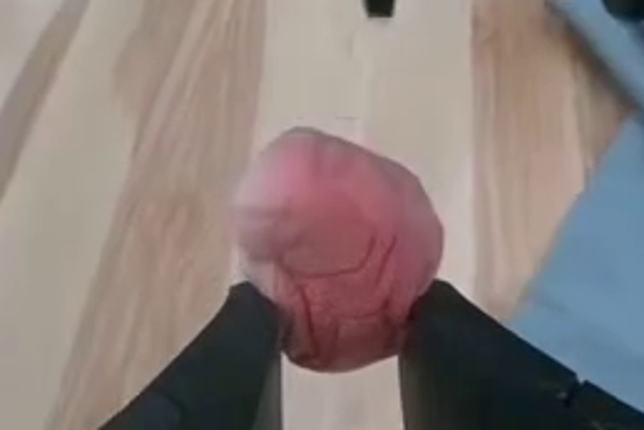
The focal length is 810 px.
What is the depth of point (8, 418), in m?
0.253
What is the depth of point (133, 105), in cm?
33.8
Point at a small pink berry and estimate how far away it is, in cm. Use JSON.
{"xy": [339, 247], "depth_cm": 9.8}
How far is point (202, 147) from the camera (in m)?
0.324
